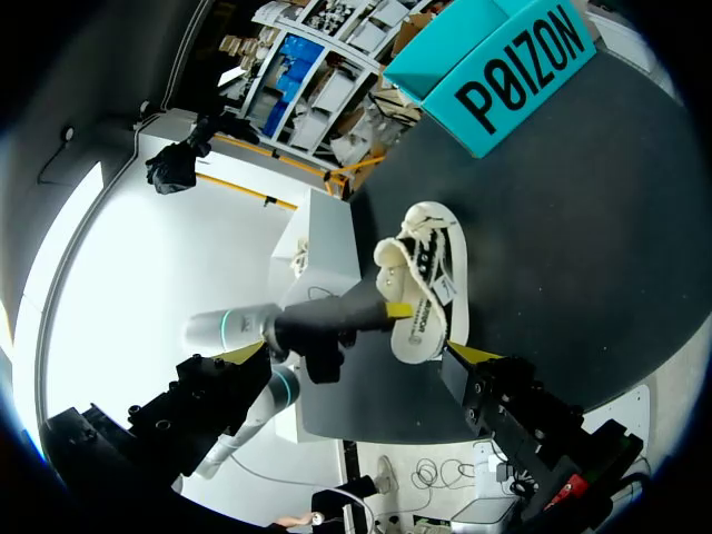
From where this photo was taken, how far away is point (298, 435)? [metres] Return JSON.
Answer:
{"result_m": 1.00}
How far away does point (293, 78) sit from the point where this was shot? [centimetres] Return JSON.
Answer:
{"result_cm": 158}
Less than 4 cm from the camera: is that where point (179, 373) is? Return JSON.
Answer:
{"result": false}
